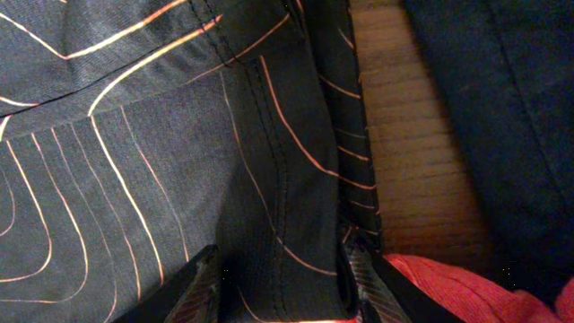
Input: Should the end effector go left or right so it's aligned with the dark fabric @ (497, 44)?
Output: right
